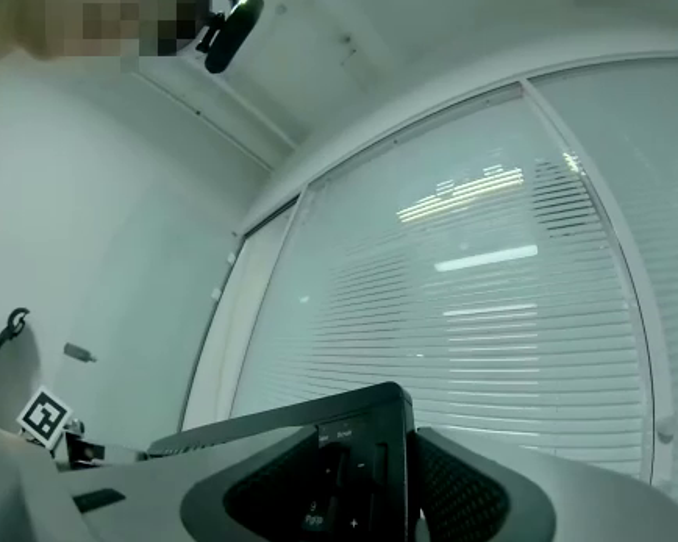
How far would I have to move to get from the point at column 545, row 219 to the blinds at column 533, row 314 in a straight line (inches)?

Around 9.0in, point to point.

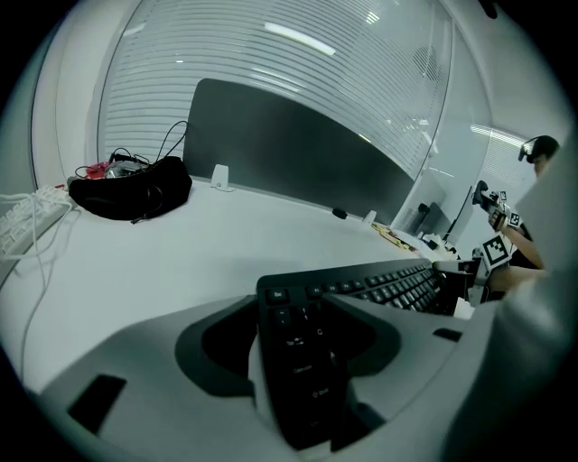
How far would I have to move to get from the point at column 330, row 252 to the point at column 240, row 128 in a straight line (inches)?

Around 12.7in, point to point.

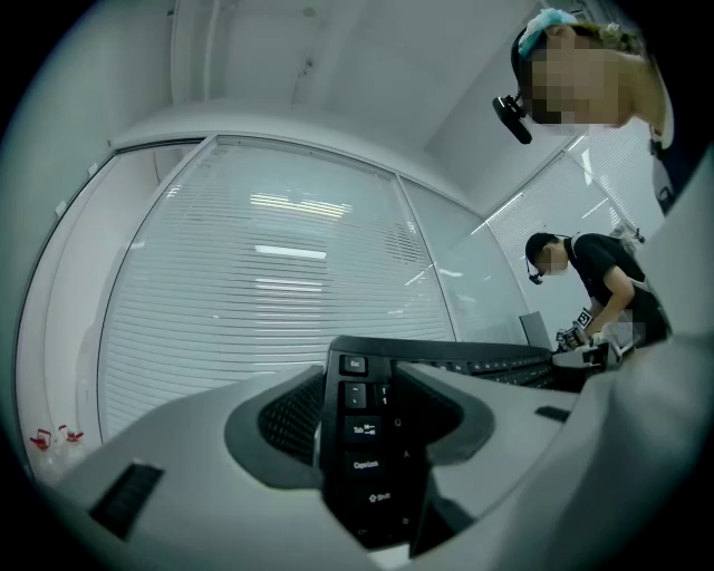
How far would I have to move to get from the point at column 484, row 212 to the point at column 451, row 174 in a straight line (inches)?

Around 30.6in, point to point.

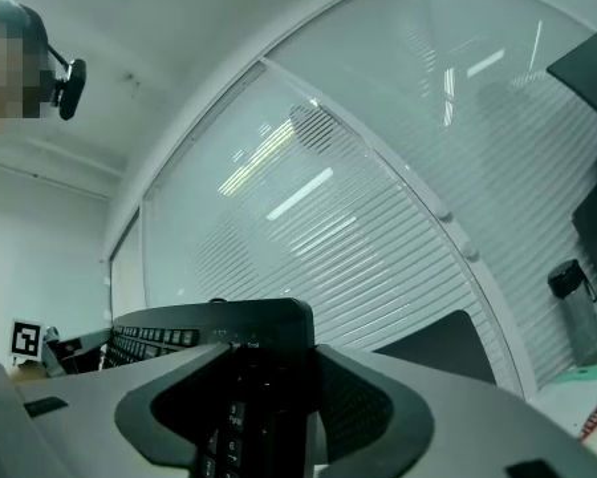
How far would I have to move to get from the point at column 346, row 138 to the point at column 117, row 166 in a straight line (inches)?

Around 105.5in, point to point.

